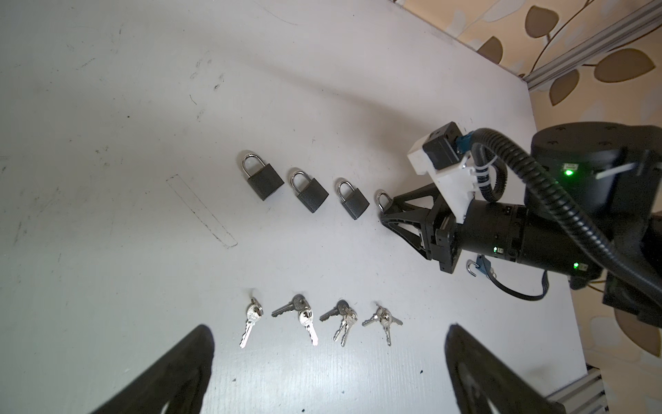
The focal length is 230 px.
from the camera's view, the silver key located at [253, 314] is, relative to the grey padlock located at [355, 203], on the left.
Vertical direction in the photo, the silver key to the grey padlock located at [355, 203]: up.
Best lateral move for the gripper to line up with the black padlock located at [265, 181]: left.
